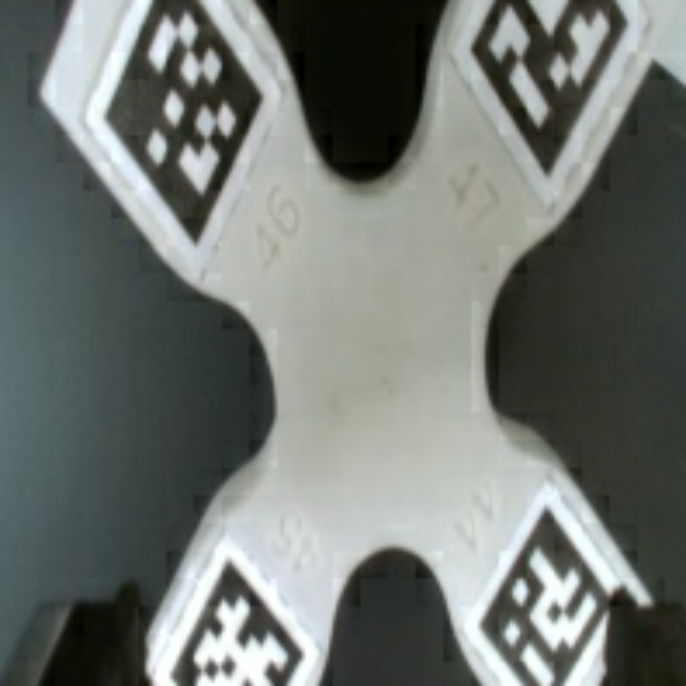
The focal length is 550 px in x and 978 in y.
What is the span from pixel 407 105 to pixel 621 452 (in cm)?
8.0

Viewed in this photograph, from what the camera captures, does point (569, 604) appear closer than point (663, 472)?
Yes

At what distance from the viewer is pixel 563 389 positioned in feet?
0.487

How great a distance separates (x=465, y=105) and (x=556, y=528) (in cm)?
5.2

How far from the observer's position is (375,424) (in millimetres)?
106

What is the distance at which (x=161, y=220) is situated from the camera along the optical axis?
9.9cm

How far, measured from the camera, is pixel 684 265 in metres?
0.144

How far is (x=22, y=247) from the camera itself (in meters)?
0.138

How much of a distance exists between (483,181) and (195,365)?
81 mm

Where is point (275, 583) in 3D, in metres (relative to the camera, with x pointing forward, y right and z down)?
(0.111, -0.014, 0.028)

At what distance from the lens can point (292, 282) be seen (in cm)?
10.1

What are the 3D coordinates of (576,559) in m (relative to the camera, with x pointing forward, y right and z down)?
(0.113, 0.048, 0.025)

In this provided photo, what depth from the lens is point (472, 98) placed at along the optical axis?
0.096 meters

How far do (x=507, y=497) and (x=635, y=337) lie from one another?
61mm

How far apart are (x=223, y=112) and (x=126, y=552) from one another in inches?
3.44

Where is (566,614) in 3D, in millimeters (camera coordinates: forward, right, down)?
(115, 47, 32)

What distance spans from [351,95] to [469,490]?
0.202 ft

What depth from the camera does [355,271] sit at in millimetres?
101

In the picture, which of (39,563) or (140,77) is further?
(39,563)

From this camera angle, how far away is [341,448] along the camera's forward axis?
0.107 metres
